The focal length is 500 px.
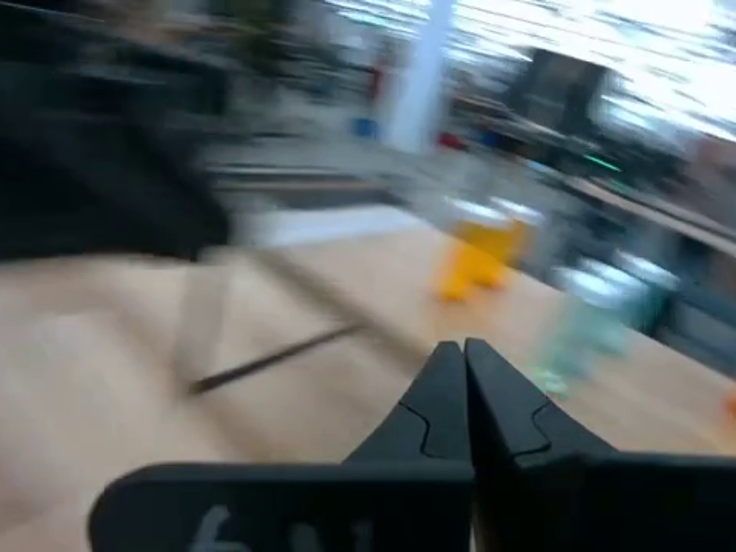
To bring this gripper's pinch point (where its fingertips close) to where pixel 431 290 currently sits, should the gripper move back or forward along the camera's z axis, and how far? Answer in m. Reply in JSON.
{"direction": "forward", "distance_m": 0.225}

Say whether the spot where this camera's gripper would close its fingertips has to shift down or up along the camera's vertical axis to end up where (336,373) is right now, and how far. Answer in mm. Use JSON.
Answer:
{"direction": "down", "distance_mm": 74}

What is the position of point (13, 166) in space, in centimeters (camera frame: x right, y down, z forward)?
(-10.5, -3.3, 15.4)

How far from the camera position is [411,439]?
2.51 inches

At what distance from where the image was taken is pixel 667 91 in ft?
11.310

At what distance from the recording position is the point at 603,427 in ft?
0.773

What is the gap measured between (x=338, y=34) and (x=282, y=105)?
2.668 ft

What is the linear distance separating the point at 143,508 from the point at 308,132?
16.127 ft

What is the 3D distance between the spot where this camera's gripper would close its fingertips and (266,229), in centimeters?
25.4

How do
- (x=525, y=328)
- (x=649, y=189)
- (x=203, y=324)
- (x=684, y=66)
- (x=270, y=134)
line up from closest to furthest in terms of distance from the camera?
1. (x=525, y=328)
2. (x=203, y=324)
3. (x=649, y=189)
4. (x=684, y=66)
5. (x=270, y=134)

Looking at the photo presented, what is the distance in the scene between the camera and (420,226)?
0.467 meters

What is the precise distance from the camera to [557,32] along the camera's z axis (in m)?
3.698

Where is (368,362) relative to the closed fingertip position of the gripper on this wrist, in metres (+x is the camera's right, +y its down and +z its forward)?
(-0.017, 0.070, 0.399)

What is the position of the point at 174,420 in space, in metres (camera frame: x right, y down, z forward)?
(-0.140, 0.105, 0.368)

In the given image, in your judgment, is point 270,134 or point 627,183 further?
point 270,134

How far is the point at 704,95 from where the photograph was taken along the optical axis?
10.994 feet

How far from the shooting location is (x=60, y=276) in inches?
19.55

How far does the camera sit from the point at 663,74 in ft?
11.273

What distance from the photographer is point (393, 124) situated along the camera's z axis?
4430 millimetres

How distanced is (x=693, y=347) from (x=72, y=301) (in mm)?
3063

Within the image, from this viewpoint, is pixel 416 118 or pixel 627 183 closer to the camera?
pixel 627 183

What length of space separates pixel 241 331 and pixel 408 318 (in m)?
0.257

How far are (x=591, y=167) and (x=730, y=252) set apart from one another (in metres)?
0.860

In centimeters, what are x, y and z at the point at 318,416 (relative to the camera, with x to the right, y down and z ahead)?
(-4.0, 11.7, 41.4)

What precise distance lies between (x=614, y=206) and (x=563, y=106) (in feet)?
2.071

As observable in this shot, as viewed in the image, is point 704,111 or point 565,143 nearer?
point 565,143

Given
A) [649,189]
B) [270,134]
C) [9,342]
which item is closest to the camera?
[9,342]
